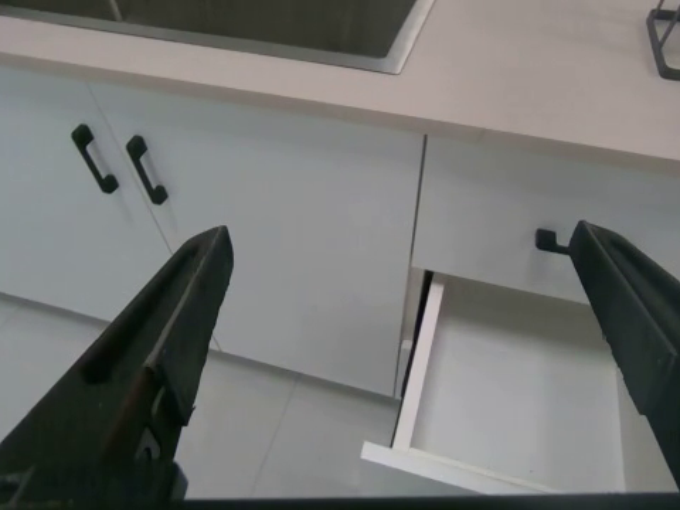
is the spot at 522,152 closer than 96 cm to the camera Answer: yes
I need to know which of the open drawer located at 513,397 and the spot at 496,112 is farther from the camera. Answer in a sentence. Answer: When the open drawer located at 513,397 and the spot at 496,112 are compared by camera distance, the farther is the open drawer located at 513,397.
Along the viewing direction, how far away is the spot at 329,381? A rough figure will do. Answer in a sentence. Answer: The distance from the camera to the spot at 329,381 is 108 cm.
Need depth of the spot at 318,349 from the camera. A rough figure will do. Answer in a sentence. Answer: The spot at 318,349 lies at roughly 88 cm from the camera.
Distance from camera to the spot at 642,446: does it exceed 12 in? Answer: yes
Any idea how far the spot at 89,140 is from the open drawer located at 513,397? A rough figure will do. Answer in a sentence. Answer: Between the spot at 89,140 and the open drawer located at 513,397, the distance is 69 cm.
